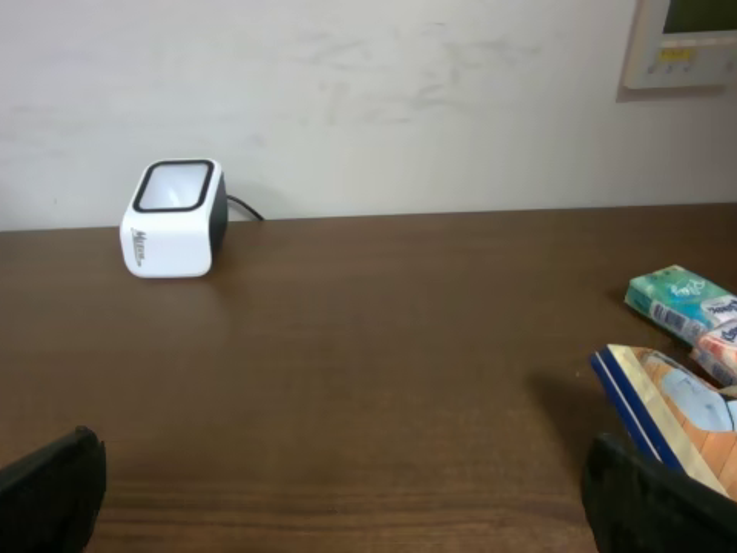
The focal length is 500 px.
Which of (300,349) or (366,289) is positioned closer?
(300,349)

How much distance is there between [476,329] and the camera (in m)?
0.417

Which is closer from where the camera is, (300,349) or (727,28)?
(300,349)

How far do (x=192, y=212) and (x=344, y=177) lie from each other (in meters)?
0.202

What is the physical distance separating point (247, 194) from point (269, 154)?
0.192ft

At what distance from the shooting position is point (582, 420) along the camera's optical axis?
12.97 inches

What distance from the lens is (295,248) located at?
557 millimetres

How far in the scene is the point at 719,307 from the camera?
0.387m

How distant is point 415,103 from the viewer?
57.1cm

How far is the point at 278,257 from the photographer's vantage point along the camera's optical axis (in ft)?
1.754

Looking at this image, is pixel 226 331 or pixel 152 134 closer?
pixel 226 331

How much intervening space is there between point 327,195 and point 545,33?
30.0 cm

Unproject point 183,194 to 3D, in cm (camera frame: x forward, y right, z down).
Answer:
(50.4, -19.1, -8.5)

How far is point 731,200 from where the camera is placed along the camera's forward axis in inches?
25.57

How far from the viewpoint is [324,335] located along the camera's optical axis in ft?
1.355

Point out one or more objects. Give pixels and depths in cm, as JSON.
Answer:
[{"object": "bag", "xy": [730, 423], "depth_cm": 23.3}]

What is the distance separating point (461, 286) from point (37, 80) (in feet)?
1.699

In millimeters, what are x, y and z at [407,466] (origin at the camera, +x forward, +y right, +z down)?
(298, 23, 113)
